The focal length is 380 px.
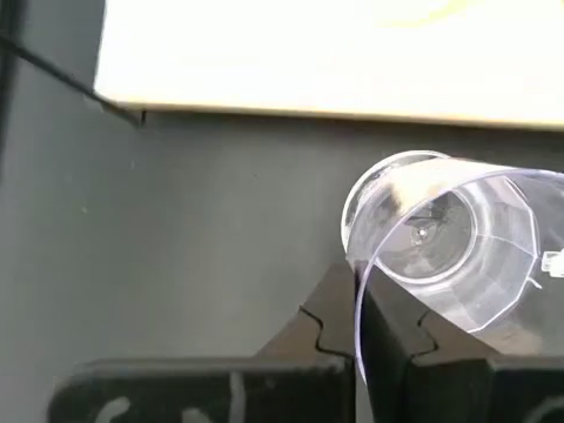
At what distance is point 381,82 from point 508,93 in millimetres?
78

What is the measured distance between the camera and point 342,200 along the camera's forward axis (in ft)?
0.921

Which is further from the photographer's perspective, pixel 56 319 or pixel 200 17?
pixel 56 319

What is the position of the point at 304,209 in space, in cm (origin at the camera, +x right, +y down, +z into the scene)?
(1.8, -0.1, 28.4)

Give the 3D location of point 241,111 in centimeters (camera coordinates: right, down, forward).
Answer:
(-2.6, -6.7, 25.7)

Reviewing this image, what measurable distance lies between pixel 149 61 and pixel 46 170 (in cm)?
12.7

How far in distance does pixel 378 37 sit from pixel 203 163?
0.510 ft

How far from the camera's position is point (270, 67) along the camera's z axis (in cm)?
24.8

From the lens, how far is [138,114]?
309mm

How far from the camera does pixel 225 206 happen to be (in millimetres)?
294

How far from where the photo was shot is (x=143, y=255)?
294 millimetres

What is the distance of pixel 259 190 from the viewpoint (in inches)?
11.46

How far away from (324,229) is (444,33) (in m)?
0.153

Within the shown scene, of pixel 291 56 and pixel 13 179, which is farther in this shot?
pixel 13 179

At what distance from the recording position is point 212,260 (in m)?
0.290

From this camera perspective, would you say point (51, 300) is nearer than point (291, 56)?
No

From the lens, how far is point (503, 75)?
224mm

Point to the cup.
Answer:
(481, 253)
